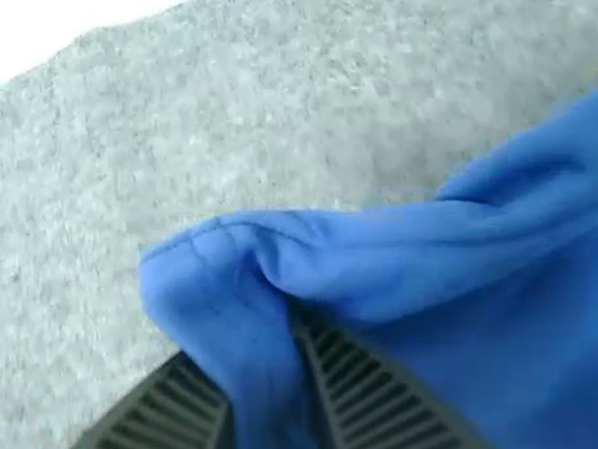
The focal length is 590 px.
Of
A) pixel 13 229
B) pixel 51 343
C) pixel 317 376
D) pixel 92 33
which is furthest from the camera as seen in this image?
pixel 92 33

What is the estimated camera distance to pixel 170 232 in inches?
11.15

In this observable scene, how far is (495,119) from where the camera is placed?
0.26m

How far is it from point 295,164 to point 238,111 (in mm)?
45

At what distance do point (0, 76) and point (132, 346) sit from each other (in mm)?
197

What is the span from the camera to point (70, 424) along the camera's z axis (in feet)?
0.86

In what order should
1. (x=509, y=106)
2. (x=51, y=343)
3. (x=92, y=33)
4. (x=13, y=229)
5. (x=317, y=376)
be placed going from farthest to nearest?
(x=92, y=33) → (x=13, y=229) → (x=51, y=343) → (x=509, y=106) → (x=317, y=376)

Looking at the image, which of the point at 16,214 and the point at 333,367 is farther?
the point at 16,214

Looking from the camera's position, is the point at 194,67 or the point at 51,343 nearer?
the point at 51,343

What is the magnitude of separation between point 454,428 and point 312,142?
203 mm

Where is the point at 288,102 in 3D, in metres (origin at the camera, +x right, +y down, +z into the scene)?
(-0.005, -0.060, 0.290)

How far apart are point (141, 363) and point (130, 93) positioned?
0.15 metres

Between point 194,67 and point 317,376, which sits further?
point 194,67

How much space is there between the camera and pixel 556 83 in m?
0.25

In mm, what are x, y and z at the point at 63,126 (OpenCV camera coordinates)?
(-129, -54, 328)

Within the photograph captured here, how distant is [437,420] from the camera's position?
0.301ft

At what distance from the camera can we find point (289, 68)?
0.976 feet

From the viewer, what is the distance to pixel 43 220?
1.010 ft

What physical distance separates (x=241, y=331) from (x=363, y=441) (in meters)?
0.04

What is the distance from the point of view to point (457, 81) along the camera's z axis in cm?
26.7

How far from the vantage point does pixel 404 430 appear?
91 millimetres

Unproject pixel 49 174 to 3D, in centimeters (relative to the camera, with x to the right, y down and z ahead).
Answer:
(-13.2, -2.6, 31.8)

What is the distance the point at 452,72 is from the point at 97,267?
0.627ft
